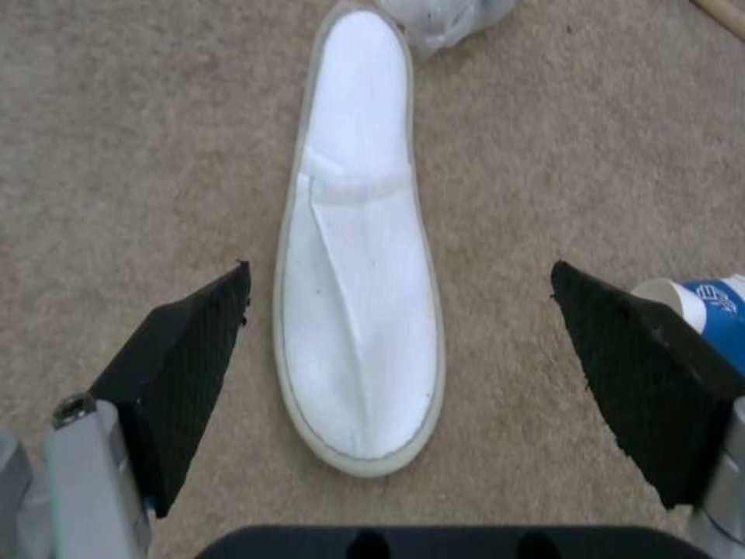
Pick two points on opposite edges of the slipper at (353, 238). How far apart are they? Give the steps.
Actual size: about 10.5 cm
Edge pixels: (277, 245), (425, 233)
Apparent size = sqrt((425 - 277)^2 + (245 - 233)^2) = 148 px
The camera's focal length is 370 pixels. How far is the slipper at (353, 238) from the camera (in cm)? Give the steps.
Depth = focal length * actual size / apparent size = 370 * 10.5 / 148 = 26.2 cm
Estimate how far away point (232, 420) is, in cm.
22.4
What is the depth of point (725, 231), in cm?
35.8
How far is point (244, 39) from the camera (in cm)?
31.3
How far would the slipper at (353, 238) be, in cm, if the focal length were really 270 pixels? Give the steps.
Depth = focal length * actual size / apparent size = 270 * 10.5 / 148 = 19.2 cm
